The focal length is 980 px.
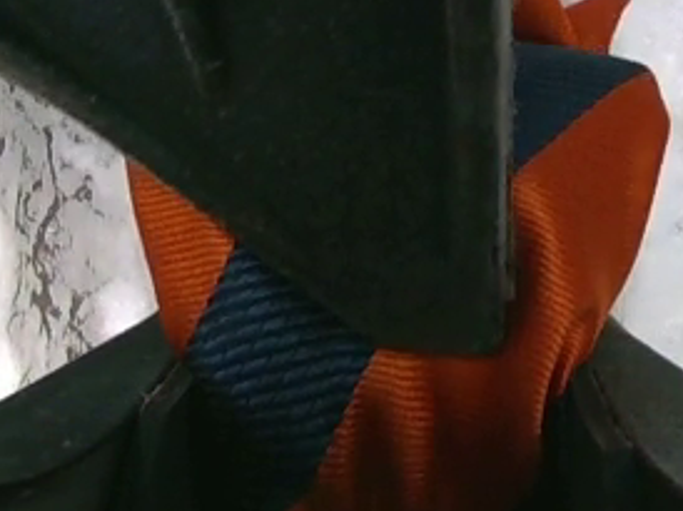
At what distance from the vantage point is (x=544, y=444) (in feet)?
0.337

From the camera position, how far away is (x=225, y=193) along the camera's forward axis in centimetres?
8.8

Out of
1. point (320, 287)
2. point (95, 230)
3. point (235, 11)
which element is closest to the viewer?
point (235, 11)

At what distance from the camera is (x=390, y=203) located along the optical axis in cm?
8.7

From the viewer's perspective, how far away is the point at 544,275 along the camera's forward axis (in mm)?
98

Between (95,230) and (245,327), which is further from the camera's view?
(95,230)

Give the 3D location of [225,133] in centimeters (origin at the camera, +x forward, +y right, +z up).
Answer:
(8.3, -1.0, 1.0)

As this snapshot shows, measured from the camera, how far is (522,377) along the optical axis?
0.099m

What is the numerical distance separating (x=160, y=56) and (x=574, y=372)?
0.161 feet

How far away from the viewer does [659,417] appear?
83mm

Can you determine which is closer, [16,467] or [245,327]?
[16,467]

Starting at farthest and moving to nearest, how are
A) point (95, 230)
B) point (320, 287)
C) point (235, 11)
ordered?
point (95, 230)
point (320, 287)
point (235, 11)

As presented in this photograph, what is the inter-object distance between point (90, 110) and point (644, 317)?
0.103 meters

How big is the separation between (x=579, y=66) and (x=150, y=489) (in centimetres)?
6.5

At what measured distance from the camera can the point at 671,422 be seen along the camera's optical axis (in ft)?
0.270

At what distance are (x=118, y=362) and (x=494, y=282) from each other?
0.039m

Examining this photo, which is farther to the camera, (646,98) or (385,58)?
(646,98)

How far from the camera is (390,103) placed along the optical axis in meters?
0.077

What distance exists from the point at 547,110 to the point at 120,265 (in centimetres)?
8.6

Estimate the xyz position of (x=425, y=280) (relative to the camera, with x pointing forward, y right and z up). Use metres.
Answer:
(0.092, 0.008, -0.002)

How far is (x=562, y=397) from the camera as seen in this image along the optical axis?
8.9cm

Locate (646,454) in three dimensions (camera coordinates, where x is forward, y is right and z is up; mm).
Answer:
(73, 23, -15)
